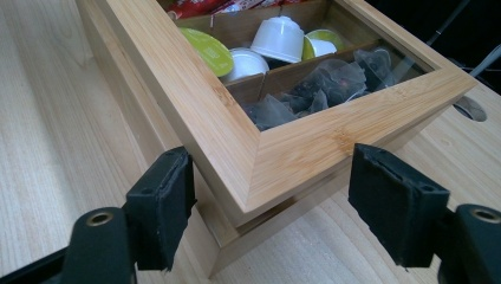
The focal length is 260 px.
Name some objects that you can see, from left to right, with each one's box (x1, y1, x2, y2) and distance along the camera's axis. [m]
wooden box: [77, 0, 475, 273], 0.096 m
clear plastic wrapped item: [243, 95, 297, 131], 0.145 m
clear plastic wrapped item: [291, 59, 366, 108], 0.188 m
clear plastic wrapped item: [353, 47, 396, 92], 0.203 m

